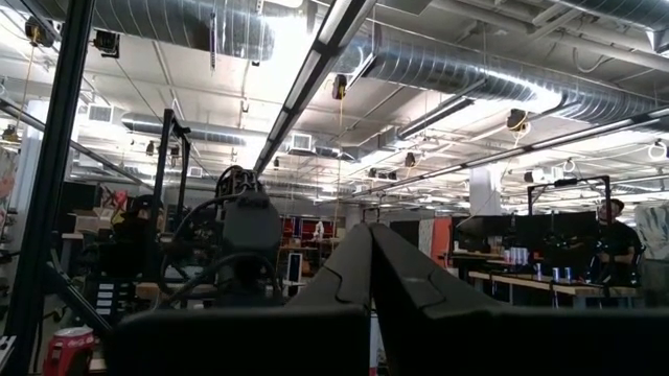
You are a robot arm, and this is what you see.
How far is the surface at <82, 206> from me, looking through this camera, in metres? Format: JSON -> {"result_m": 3.88}
Can you see whether the surface at <648, 26> or the surface at <376, 91> is farther from the camera? Format: JSON -> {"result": "surface at <376, 91>"}
ok so the surface at <586, 235> and the surface at <305, 187>, which one is further away from the camera in this shot
Format: JSON -> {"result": "surface at <305, 187>"}
The surface at <416, 200> vs the surface at <607, 64>: how much deeper into the scene is the first, in metres? Format: JSON -> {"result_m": 2.58}
